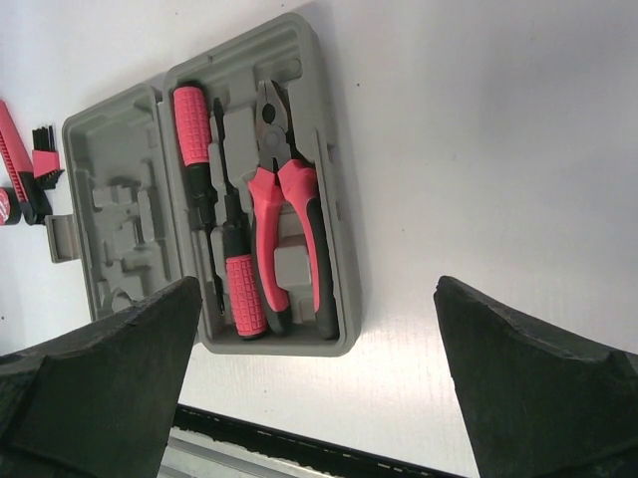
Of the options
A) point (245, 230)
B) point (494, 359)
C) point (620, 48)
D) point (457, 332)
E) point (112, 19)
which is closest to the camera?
point (494, 359)

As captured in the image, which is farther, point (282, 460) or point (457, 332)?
point (282, 460)

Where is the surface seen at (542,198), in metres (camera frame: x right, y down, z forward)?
(0.109, -0.020, 0.191)

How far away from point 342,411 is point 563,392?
0.675 feet

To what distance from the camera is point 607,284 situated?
0.18 metres

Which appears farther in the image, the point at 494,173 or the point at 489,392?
the point at 494,173

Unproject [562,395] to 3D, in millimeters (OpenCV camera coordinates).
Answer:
(45, 29, 72)

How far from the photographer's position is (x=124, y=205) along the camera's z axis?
1.065ft

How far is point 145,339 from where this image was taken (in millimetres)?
100

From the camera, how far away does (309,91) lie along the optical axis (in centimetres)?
22.4

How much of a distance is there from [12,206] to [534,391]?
510mm

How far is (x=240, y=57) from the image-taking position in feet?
0.82

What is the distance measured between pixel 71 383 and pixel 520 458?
96 millimetres

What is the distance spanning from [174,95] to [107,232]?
0.14 m

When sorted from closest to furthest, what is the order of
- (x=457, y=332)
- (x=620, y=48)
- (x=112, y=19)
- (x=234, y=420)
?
(x=457, y=332)
(x=620, y=48)
(x=234, y=420)
(x=112, y=19)

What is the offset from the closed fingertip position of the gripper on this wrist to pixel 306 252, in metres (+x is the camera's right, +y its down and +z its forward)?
(-0.007, -0.009, 0.084)

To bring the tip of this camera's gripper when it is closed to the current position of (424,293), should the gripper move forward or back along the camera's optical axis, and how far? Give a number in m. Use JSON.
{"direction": "forward", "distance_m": 0.074}

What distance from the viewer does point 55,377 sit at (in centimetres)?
6.6

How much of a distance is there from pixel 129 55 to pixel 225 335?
0.24 metres

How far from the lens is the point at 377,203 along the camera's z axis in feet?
0.76

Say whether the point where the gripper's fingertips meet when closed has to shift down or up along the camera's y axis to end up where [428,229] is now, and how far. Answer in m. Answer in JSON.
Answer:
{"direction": "up", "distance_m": 0.022}

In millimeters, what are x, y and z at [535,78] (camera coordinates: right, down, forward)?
(104, -78, 188)

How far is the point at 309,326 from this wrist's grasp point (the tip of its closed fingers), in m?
0.11

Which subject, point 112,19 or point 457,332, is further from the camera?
point 112,19

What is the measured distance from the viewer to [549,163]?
18.9cm

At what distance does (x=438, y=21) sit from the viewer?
20.7cm

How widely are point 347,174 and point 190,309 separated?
5.35 inches
